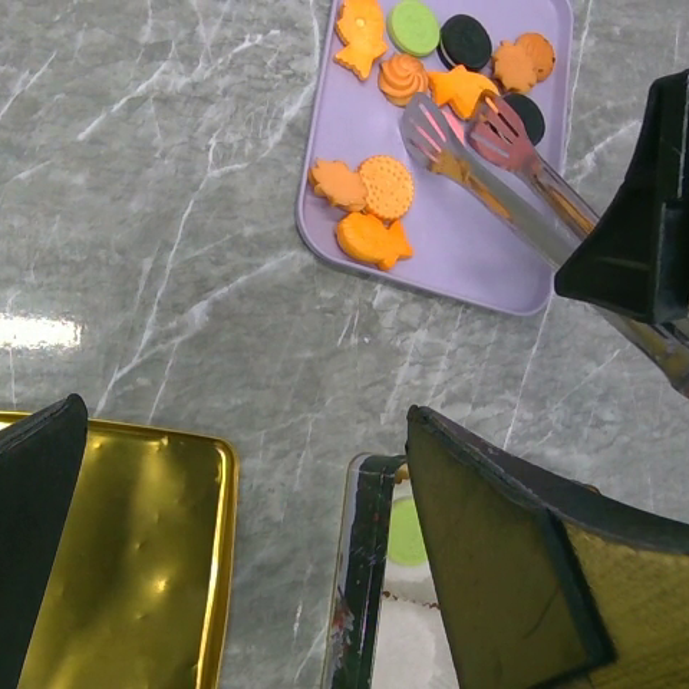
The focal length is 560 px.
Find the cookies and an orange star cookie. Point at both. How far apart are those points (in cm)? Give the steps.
Cookies: at (386, 187), depth ≈ 40.2 cm
Orange star cookie: at (458, 89), depth ≈ 43.0 cm
Difference across the image ≈ 10.5 cm
Depth difference = 43.0 - 40.2 = 2.8 cm
Straight-line distance = √(difference across the image² + depth difference²) = √(10.5² + 2.8²) = 10.9 cm
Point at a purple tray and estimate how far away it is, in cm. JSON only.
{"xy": [484, 259], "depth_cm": 43.9}
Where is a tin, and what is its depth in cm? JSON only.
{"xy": [363, 574], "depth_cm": 33.8}
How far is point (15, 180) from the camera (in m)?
0.33
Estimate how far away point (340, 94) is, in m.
0.41
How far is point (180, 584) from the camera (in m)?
0.34
